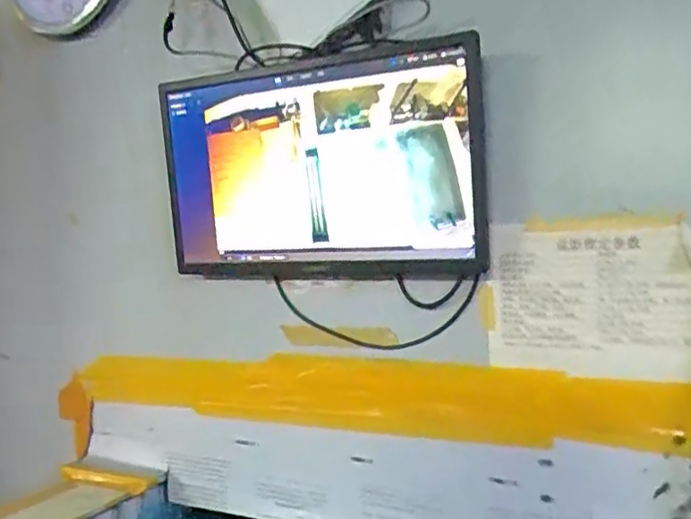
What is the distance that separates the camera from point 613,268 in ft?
2.680

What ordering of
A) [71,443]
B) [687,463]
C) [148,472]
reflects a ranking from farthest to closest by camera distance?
[71,443], [148,472], [687,463]

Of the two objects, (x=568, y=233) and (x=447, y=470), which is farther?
(x=447, y=470)

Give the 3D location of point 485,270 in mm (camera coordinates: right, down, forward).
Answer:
(188, 15, 856)

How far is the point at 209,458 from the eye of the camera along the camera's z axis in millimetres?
1093

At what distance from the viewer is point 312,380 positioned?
3.295ft

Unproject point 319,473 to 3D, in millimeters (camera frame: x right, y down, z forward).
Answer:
(-40, 337, 1003)

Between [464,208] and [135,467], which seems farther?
[135,467]

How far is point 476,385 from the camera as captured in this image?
89.6 centimetres

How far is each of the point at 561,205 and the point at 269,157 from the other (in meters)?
0.439

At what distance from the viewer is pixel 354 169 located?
0.892 metres

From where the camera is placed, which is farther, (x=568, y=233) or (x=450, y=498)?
(x=450, y=498)

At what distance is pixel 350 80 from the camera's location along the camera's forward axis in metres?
0.851

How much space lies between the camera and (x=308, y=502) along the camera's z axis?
1005 millimetres

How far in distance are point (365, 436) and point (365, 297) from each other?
0.214 meters

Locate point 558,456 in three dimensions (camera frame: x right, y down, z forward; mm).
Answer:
(281, 259, 840)

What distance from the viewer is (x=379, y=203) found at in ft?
2.890

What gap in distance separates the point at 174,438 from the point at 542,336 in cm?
66.4

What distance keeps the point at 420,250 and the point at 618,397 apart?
0.316 metres

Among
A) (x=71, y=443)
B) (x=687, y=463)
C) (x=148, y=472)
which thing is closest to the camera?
(x=687, y=463)

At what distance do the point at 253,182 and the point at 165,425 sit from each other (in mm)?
483

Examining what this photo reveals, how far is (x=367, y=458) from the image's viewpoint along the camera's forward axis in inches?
38.20

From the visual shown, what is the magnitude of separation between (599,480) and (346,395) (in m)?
0.370
